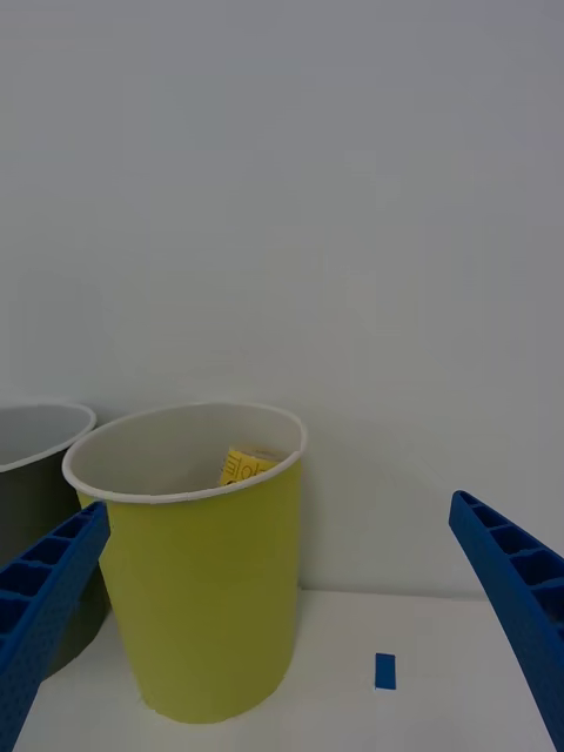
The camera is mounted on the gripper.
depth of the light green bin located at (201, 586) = 33.5 centimetres
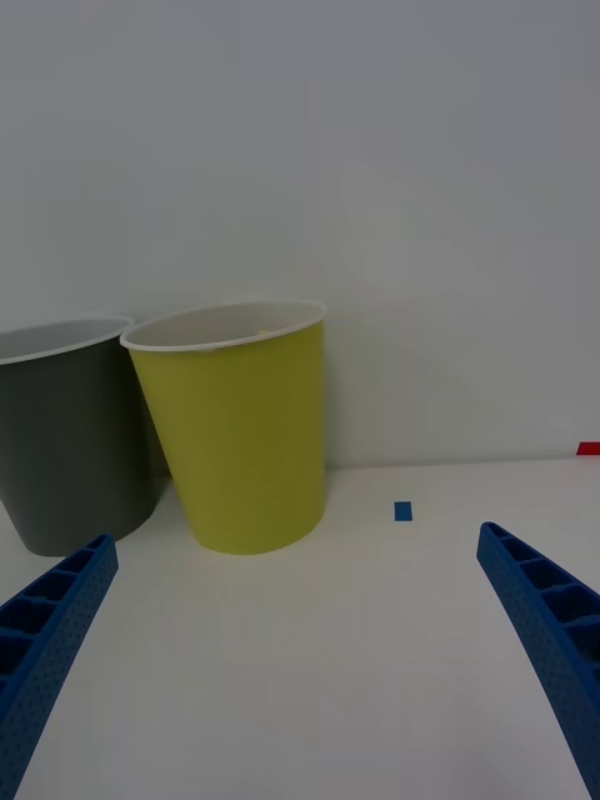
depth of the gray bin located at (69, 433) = 47.4 centimetres
